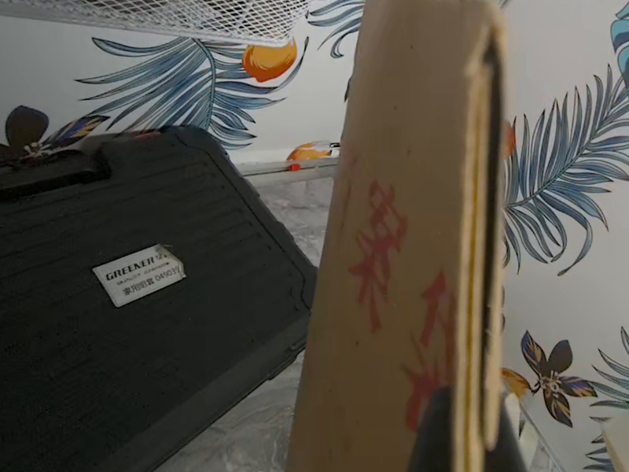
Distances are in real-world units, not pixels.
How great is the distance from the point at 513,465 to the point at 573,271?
0.757 m

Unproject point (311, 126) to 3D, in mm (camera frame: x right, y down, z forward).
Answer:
(-2, -162, 849)

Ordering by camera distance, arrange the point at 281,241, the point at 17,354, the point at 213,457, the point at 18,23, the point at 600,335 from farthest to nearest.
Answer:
1. the point at 600,335
2. the point at 281,241
3. the point at 213,457
4. the point at 18,23
5. the point at 17,354

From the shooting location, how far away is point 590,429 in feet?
2.509

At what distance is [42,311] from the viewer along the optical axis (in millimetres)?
490

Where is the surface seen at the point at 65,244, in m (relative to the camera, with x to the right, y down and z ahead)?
(-0.195, -0.001, 0.529)

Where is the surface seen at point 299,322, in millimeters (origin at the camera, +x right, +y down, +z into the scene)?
(-8, 78, 589)

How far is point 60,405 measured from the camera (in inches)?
18.06

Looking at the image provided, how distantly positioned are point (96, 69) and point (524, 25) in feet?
1.860

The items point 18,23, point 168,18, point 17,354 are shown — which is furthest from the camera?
point 18,23

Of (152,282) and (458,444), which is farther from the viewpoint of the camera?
(152,282)

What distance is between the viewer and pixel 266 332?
1.853 ft

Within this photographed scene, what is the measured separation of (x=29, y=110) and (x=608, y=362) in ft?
2.470

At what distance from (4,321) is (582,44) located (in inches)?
27.34

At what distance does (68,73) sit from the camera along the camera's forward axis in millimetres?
574

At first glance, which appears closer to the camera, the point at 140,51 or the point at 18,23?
the point at 18,23

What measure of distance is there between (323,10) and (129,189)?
0.282 metres

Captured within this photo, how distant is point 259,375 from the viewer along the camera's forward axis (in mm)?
555

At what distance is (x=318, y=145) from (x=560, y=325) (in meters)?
0.473

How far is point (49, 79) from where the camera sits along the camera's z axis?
570 mm

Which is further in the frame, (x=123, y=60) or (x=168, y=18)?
(x=123, y=60)

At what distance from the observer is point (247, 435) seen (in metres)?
0.587

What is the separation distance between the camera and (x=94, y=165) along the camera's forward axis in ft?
2.063
